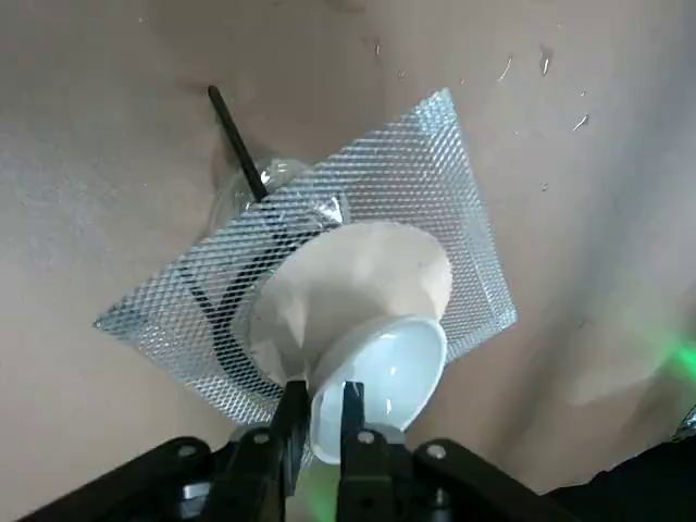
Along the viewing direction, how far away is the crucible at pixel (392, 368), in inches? Approximately 6 in.
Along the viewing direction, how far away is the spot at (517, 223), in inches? Approximately 14 in.
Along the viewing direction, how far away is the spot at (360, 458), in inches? Approximately 4 in.
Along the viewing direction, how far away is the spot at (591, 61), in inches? Approximately 12 in.
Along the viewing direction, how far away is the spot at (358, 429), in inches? Approximately 5 in.
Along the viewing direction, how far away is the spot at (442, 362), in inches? Approximately 7 in.
